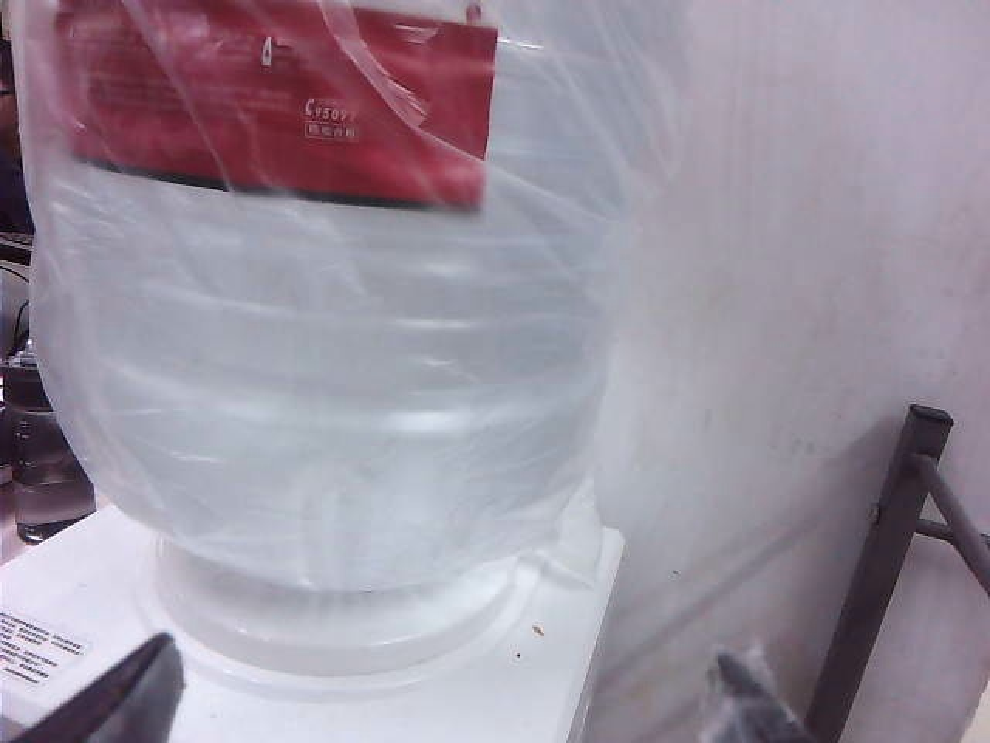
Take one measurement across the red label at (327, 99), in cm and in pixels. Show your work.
True size ~ 13.9 cm
Edge pixels: (60, 75), (489, 114)
Size in the image = sqrt((489 - 60)**2 + (114 - 75)**2) = 431 px
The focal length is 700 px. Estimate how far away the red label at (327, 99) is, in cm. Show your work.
Depth = focal length * true size / size in the image = 700 * 13.9 / 431 = 22.6 cm
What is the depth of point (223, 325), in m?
0.234
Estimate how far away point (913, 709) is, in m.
0.461
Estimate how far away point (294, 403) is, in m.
0.242
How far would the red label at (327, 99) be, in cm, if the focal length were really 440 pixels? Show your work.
Depth = focal length * true size / size in the image = 440 * 13.9 / 431 = 14.2 cm
